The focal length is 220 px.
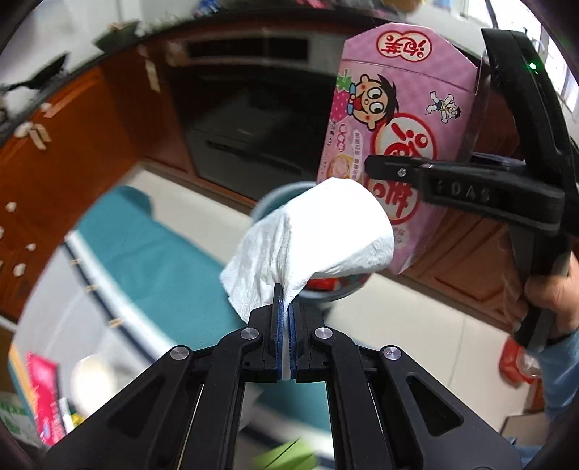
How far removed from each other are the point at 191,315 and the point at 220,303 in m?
0.04

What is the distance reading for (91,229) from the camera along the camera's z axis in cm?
31.7

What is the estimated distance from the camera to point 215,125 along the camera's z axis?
61.1cm

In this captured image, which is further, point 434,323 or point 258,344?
point 434,323

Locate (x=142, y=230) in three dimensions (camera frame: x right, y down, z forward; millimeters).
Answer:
(-231, -7, 313)

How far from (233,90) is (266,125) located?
0.433 ft

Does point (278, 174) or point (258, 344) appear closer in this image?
point (258, 344)

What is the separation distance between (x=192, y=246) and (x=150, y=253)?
70 mm

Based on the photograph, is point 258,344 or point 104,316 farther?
point 104,316

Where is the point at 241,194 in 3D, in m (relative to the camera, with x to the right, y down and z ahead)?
(-0.163, -0.159, 0.853)

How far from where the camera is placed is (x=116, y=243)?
0.985 ft

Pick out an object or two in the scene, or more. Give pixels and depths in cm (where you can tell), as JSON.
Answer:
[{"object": "round bin", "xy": [269, 202], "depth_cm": 41.7}, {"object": "pink snack box", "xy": [394, 119]}, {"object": "crumpled white paper towel", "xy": [318, 234], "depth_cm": 13.1}, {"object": "red packet", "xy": [45, 394]}]

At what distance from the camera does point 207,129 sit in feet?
2.09

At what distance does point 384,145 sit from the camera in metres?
0.14

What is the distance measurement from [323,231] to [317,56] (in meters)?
0.40

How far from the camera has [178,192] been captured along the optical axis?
1.03 metres

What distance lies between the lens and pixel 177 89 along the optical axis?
0.54 meters

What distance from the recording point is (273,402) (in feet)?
0.63
